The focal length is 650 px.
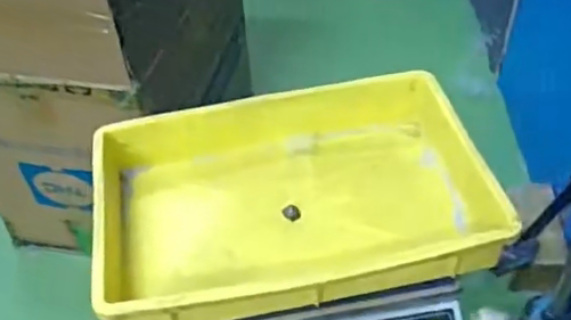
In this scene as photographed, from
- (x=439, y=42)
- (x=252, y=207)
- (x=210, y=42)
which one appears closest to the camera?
(x=252, y=207)

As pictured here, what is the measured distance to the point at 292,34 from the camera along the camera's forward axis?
1.74 metres

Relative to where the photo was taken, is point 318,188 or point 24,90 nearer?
point 318,188

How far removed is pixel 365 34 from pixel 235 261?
129.4 centimetres

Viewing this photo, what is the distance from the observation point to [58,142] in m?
1.03

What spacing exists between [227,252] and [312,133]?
0.619 ft

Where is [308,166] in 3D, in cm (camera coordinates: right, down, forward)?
(2.4, 0.8, 68.9)

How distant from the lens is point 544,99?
130.9cm

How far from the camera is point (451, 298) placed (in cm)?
58.3

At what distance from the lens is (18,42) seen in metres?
0.95

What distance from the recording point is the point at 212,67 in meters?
1.25

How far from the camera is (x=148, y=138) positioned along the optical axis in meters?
0.69

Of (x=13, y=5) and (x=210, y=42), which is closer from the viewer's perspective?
(x=13, y=5)

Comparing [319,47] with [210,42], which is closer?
[210,42]

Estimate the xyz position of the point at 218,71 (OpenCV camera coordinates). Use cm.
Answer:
(-13.1, -17.2, 128.4)

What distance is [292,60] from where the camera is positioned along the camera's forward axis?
5.692 ft

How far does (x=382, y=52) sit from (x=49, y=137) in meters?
0.97

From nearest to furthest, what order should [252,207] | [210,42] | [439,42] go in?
[252,207] → [210,42] → [439,42]

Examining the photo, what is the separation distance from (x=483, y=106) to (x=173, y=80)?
817 mm

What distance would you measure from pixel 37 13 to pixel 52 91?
0.12 meters

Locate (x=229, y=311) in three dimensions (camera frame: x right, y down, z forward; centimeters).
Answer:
(-4.7, 12.7, 54.0)

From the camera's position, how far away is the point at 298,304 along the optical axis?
546mm

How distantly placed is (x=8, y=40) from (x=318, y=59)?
3.063 feet
